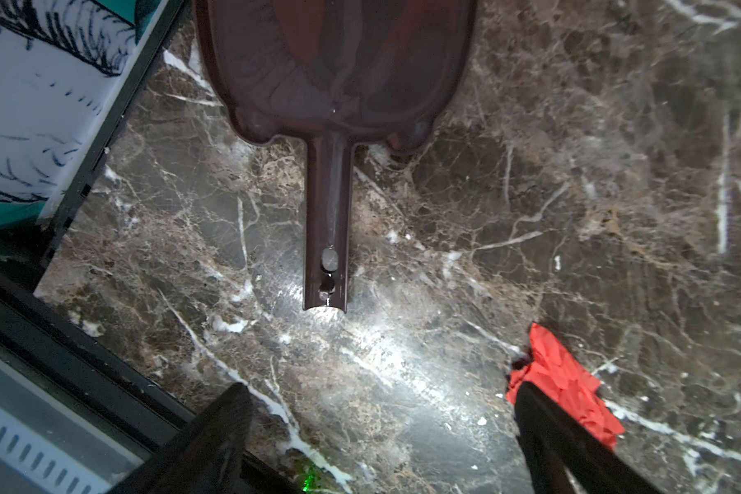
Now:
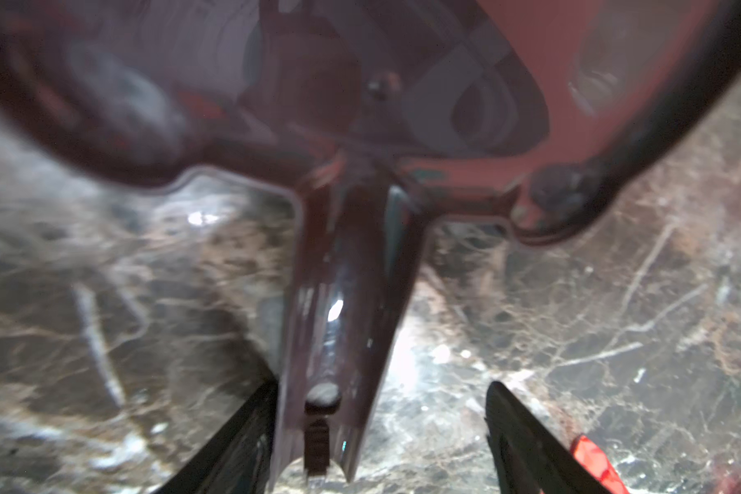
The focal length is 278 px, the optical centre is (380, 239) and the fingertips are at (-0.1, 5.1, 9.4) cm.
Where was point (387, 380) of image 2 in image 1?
[365, 254]
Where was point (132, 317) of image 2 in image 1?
[253, 212]
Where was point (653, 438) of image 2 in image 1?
[619, 339]
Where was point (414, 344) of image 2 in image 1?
[375, 229]
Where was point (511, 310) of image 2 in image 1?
[427, 206]
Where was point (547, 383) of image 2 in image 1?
[475, 264]
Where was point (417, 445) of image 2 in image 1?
[395, 311]
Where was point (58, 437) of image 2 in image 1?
[221, 279]
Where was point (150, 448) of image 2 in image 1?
[254, 291]
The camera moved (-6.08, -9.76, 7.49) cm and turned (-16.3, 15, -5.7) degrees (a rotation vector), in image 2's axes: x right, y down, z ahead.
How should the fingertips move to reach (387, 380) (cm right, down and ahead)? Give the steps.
In image 1: (365, 254)
Lens distortion: small
Corrected for the turn = (365, 254) rotated by (16.3, -15, 5.7) degrees = (290, 166)
Shift in y = 166 - 380 = -214 px
Pixels from centre = 166 - 239 = -73 px
Depth = (focal length · move down - pixels from centre · move ahead) / shift = (278 · (-9.76) - (-73) · 7.49) / (-214) = (-2713.28 - (-546.77)) / (-214) = -2166.51 / (-214) = 10.1 cm
Right of the camera ≈ 0.3 cm
Down from the camera ≈ 4.8 cm
Offset = (right, down, depth) - fingertips = (0.3, 4.8, 10.1) - (-0.1, 5.1, 9.4) = (0.4, -0.3, 0.7) cm
Would the fingertips close on that exact spot? maybe
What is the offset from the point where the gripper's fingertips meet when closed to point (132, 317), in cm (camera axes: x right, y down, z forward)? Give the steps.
In image 1: (253, 212)
Lens distortion: small
Corrected for the turn = (253, 212) rotated by (16.3, -15, 5.7) degrees = (142, 92)
Shift in y = 92 - 317 = -225 px
Pixels from centre = 92 - 239 = -147 px
Depth = (focal length · move down - pixels from centre · move ahead) / shift = (278 · (-9.76) - (-147) · 7.49) / (-225) = (-2713.28 - (-1101.03)) / (-225) = -1612.25 / (-225) = 7.2 cm
Right of the camera = (x - centre x) · depth / focal length = (132 - 380) · 7.2 / 278 = -6.4 cm
Down from the camera = (y - centre y) · depth / focal length = (317 - 239) · 7.2 / 278 = 2.0 cm
Offset = (right, down, depth) - fingertips = (-6.4, 2.0, 7.2) - (-0.1, 5.1, 9.4) = (-6.3, -3.1, -2.2) cm
Would the fingertips close on that exact spot? no
